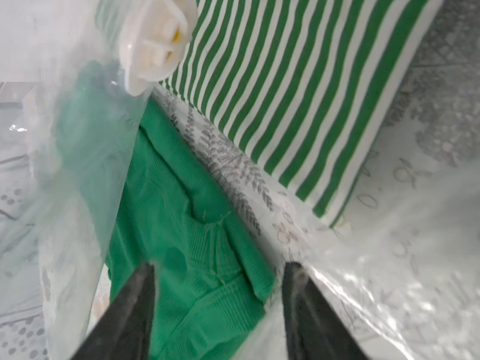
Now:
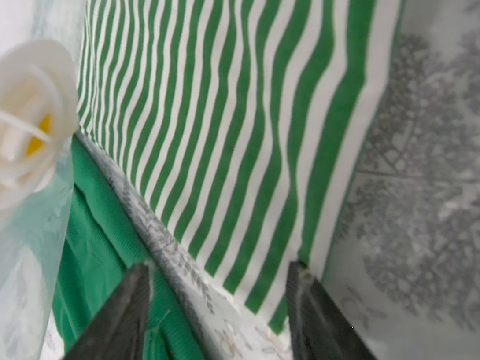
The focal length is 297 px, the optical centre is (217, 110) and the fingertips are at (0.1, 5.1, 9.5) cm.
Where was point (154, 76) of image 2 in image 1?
[232, 21]
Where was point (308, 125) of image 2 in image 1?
[375, 42]
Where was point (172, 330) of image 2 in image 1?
[233, 226]
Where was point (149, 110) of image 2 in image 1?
[224, 49]
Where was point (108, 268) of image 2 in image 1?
[166, 191]
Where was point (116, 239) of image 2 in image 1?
[176, 164]
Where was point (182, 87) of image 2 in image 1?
[259, 28]
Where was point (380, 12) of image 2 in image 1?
out of view
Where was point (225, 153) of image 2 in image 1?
[295, 78]
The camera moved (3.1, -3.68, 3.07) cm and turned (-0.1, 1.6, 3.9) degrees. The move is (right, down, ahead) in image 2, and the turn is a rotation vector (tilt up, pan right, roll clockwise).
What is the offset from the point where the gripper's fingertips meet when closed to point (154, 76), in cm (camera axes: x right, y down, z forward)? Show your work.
Same point in image 1: (232, 21)
Lens distortion: small
With the camera's turn undone = (232, 21) rotated by (0.1, -1.6, -3.9) degrees = (218, 20)
Parallax in x = 218 - 154 = 64 px
Pixels from centre = 218 - 217 = 1 px
Depth = (focal length · move right - pixels from centre · move ahead) / parallax = (297 · 3.1 - 1 · 3.07) / 64 = (920.7 - 3.07) / 64 = 917.63 / 64 = 14.3 cm
Right of the camera ≈ -3.1 cm
Down from the camera ≈ -1.5 cm
Offset = (right, down, depth) - fingertips = (-3.1, -1.5, 14.3) - (0.1, 5.1, 9.5) = (-3.2, -6.6, 4.8) cm
Would the fingertips close on that exact spot? no
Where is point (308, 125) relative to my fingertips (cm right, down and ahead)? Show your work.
Same point in image 1: (375, 42)
Lens distortion: small, but non-square pixels can throw off triangulation
Depth by eye ≈ 9.3 cm
Right of the camera = (x - centre x) · depth / focal length = (308 - 217) · 9.3 / 297 = 2.8 cm
Down from the camera = (y - centre y) · depth / focal length = (125 - 110) · 9.3 / 297 = 0.5 cm
Offset = (right, down, depth) - fingertips = (2.8, 0.5, 9.3) - (0.1, 5.1, 9.5) = (2.7, -4.6, -0.2) cm
Would the fingertips close on that exact spot? no
